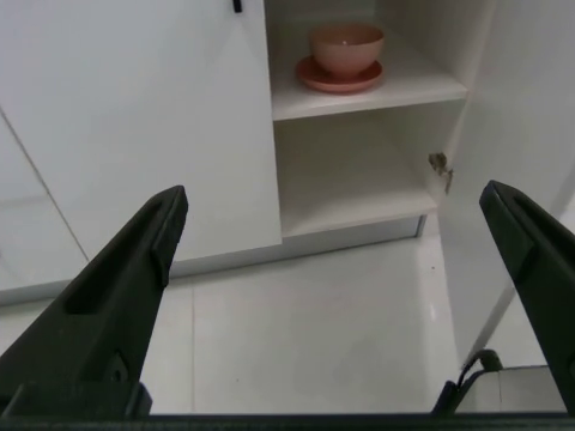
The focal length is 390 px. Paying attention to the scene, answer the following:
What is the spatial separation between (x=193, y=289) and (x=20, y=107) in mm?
466

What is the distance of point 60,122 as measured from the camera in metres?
0.591

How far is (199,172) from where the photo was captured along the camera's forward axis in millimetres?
681

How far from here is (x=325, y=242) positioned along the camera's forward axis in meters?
0.919

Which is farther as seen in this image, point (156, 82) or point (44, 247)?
point (44, 247)

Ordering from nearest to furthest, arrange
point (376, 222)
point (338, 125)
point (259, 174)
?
point (259, 174)
point (376, 222)
point (338, 125)

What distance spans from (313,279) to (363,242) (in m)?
0.161

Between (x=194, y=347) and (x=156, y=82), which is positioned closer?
(x=156, y=82)

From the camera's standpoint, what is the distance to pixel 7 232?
0.700 metres

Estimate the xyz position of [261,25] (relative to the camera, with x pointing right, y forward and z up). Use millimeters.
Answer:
(-35, 554, 267)

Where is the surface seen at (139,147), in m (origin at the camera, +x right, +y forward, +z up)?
(-0.233, 0.634, 0.107)

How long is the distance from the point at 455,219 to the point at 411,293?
0.186 m

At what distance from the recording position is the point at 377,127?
107.9 centimetres

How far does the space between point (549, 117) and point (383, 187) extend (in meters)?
0.409

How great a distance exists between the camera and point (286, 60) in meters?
0.815

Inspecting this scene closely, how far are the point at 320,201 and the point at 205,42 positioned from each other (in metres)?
0.449

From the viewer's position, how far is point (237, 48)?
1.868 feet

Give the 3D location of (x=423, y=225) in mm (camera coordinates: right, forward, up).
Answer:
(334, 940, -25)

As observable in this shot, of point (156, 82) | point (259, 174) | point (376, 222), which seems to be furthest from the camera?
point (376, 222)

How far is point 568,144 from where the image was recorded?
1.744ft

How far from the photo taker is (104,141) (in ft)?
2.028

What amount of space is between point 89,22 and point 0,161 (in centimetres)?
26.5

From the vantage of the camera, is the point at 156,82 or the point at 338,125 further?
the point at 338,125
